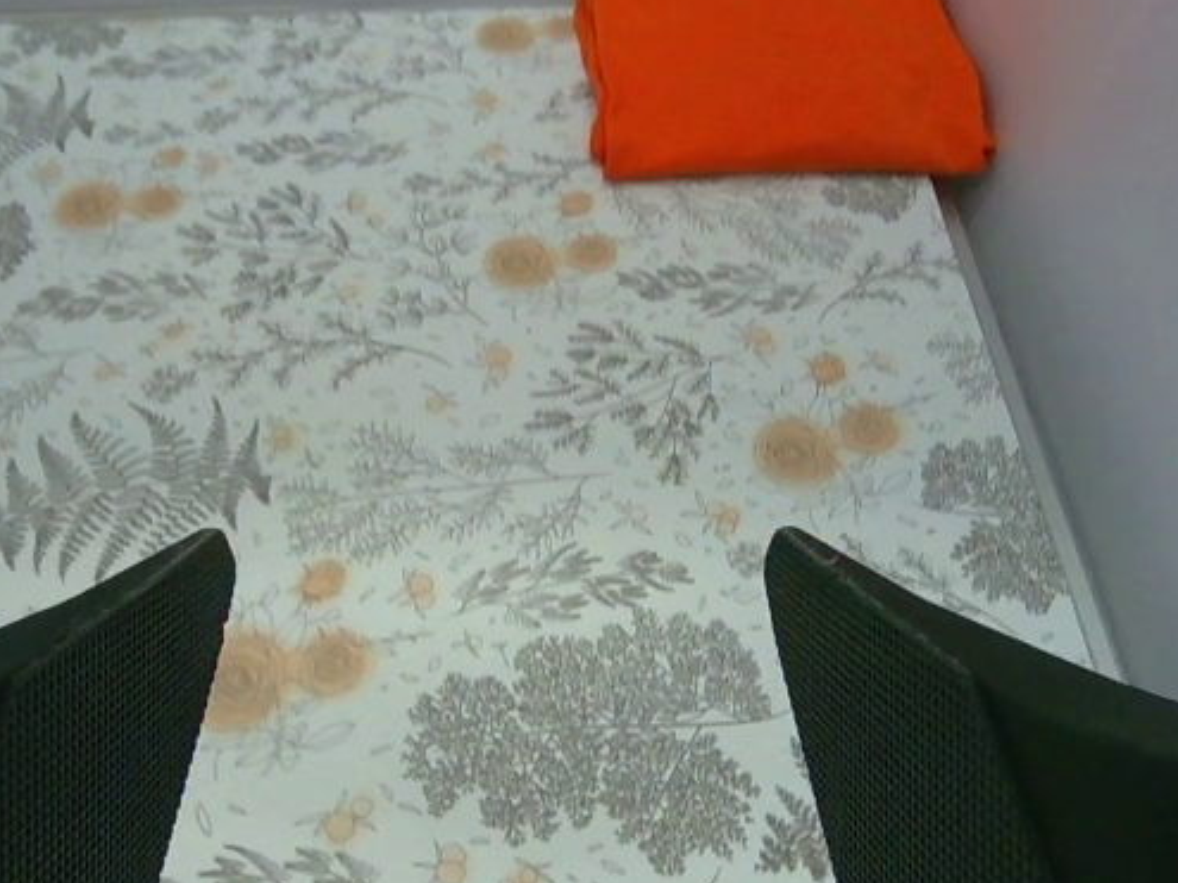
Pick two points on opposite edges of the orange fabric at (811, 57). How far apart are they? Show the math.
True size ~ 22.8 cm
Edges: (587, 65), (968, 53)
Size in pixels = sqrt((968 - 587)**2 + (65 - 53)**2) = 381 px
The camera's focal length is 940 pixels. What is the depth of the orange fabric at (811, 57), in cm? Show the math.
Distance = focal length * true size / size in pixels = 940 * 22.8 / 381 = 56.3 cm
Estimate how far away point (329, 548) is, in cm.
43.5
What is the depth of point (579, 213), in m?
0.542
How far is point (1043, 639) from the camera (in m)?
0.405
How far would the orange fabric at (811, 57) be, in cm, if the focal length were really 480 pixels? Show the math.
Distance = focal length * true size / size in pixels = 480 * 22.8 / 381 = 28.7 cm
